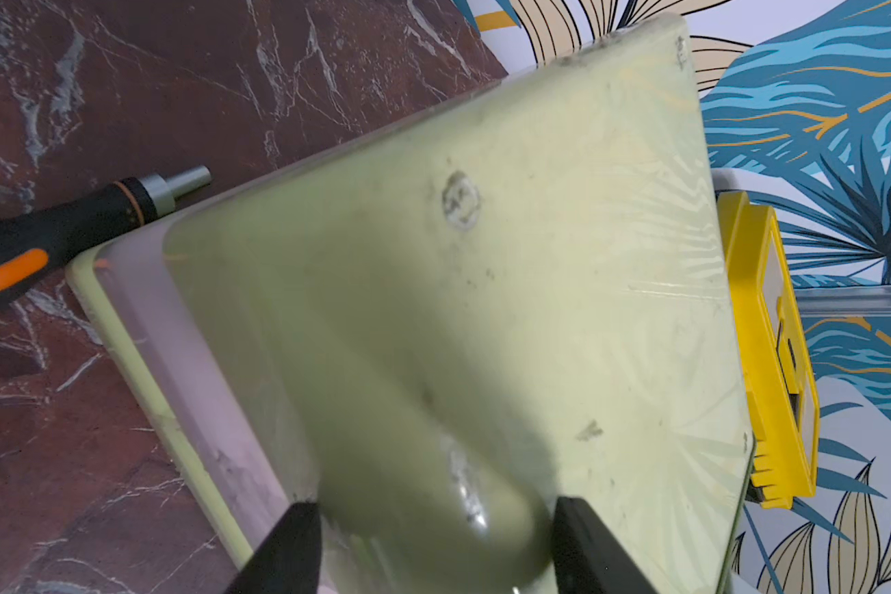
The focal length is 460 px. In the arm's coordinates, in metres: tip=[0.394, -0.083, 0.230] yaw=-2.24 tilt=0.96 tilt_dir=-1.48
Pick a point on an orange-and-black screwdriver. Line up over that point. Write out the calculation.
Orange-and-black screwdriver: pixel (4, 250)
Where the gripper would land: (434, 518)
Error right in the picture ≈ -0.061 m
Error up in the picture ≈ 0.065 m
Picture right, in the arm's axes = (cos(yaw), sin(yaw)) = (cos(-2.24), sin(-2.24)) = (-0.620, -0.784)
Picture up, in the arm's axes = (-sin(yaw), cos(yaw)) = (0.784, -0.620)
Move = error right × picture right + error up × picture up = -0.061 × (-0.620, -0.784) + 0.065 × (0.784, -0.620) = (0.089, 0.008) m
Target = tip + move = (0.394, -0.083) + (0.089, 0.008) = (0.483, -0.075) m
Length of the move = √(0.089² + 0.008²) = 0.089 m
Lined up already (within 0.02 m)? 0.089 ≥ 0.02, so no
